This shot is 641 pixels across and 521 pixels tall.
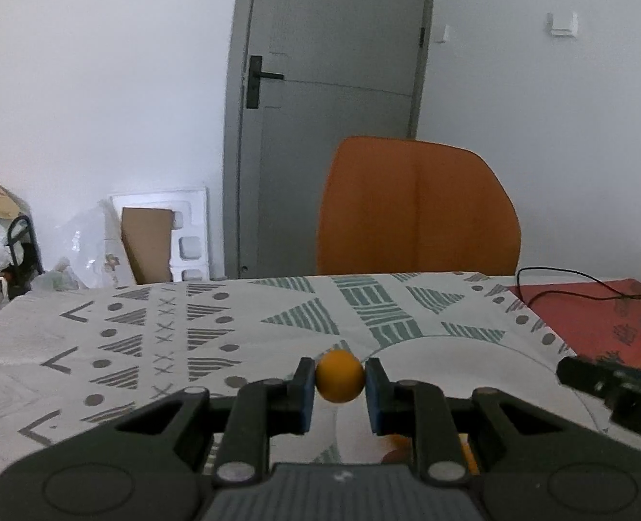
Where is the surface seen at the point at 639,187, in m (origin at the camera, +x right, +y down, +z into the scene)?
(0.745, -0.191, 0.585)

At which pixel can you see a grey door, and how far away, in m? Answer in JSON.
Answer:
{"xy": [326, 79], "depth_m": 1.431}

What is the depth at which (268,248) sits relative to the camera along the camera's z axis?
1699 millimetres

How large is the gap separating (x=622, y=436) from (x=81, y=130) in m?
1.842

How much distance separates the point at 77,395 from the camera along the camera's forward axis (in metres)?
0.237

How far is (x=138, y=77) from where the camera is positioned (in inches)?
48.44

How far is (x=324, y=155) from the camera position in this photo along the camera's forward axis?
62.09 inches

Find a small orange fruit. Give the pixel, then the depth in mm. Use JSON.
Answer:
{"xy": [339, 376], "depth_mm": 135}

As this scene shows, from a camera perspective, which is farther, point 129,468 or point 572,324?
point 572,324

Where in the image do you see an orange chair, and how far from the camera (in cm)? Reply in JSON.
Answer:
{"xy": [418, 210], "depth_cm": 74.1}

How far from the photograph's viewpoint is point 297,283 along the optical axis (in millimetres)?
438

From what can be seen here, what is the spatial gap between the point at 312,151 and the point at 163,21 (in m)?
0.912

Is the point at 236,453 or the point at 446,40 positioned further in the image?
the point at 446,40

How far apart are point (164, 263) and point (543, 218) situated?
1.509 m

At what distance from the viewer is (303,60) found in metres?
1.374

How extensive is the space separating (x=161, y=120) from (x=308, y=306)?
1.329 m

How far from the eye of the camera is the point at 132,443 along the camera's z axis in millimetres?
62

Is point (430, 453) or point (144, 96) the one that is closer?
point (430, 453)

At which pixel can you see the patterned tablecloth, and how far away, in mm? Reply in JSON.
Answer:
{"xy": [152, 340], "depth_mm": 315}

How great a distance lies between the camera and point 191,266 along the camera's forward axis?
5.269ft

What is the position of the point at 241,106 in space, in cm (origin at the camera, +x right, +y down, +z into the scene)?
(-33.8, -64.9, 139.8)
